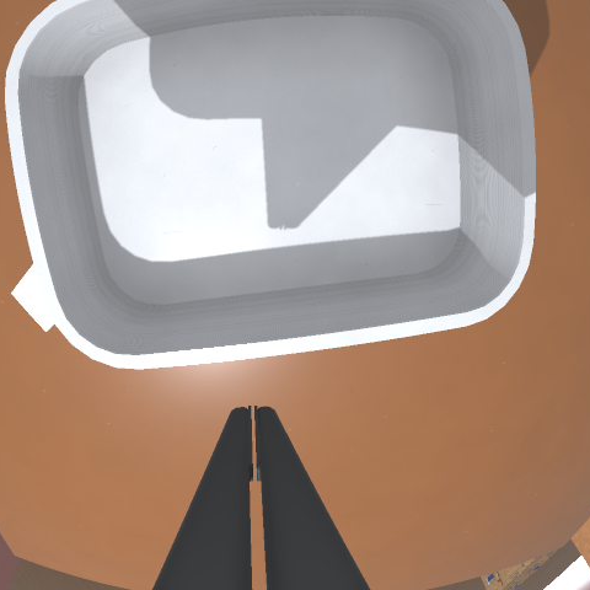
Operator: depth of pixel (477, 235)
Answer in metres.
Robot: 0.158
Operator: Where is pixel (116, 89) relative to my fingertips, in my own frame in metres? Positive means left and up and forward.
Robot: [0.064, 0.113, 0.085]
Operator: Looking at this photo, what's the depth of the bin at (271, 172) in metres?
Robot: 0.164
Operator: Is the bin positioned to the left or right of the gripper in this frame?
Robot: right
Operator: Work out how far the gripper fingertips are from pixel (412, 231). Answer in metres.
Robot: 0.127
Operator: what's the side-to-side gap from the fingers to pixel (477, 235)
Answer in metres. Count left as positive.
Robot: -0.113
Operator: Homework: in the wrist camera image, how far above or below the gripper axis is the bin in metres? Positive means up.
Robot: 0.068
